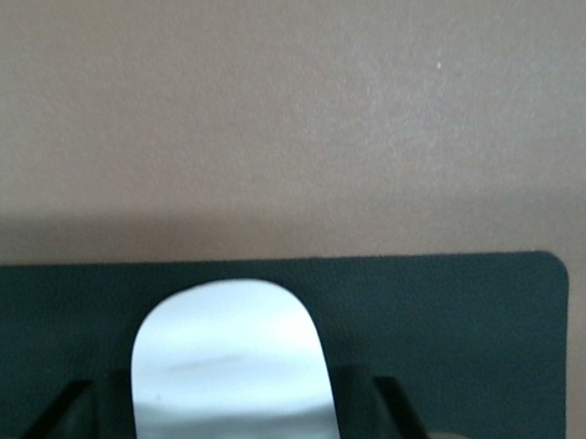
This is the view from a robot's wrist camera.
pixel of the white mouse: (238,388)
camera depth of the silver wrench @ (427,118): not in this picture
